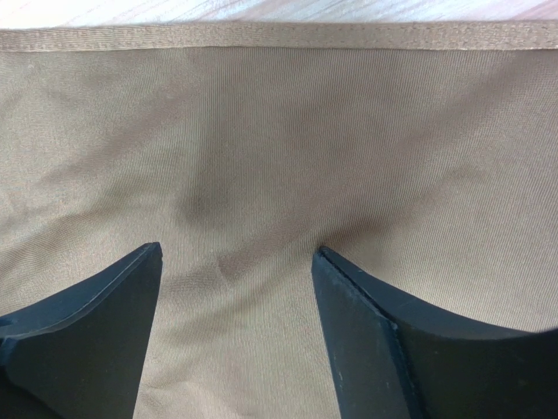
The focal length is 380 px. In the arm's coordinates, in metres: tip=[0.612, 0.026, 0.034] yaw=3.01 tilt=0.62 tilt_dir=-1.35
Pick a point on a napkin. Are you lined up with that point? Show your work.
Napkin: pixel (248, 131)
Where the gripper would land if lowered vertically: (243, 242)
Error right in the picture ≈ 0.003 m
Error up in the picture ≈ 0.047 m
Picture right, in the arm's axes = (cos(yaw), sin(yaw)) = (cos(3.01), sin(3.01)) = (-0.991, 0.131)
Picture up, in the arm's axes = (-sin(yaw), cos(yaw)) = (-0.131, -0.991)
Move = error right * picture right + error up * picture up = 0.003 * (-0.991, 0.131) + 0.047 * (-0.131, -0.991) = (-0.009, -0.046) m
New position = tip + move = (0.612, 0.026) + (-0.009, -0.046) = (0.603, -0.020) m
Length of the move = sqrt((-0.009)^2 + (-0.046)^2) = 0.047 m
Lined up (within 0.02 m)? 0.047 >= 0.02, so no
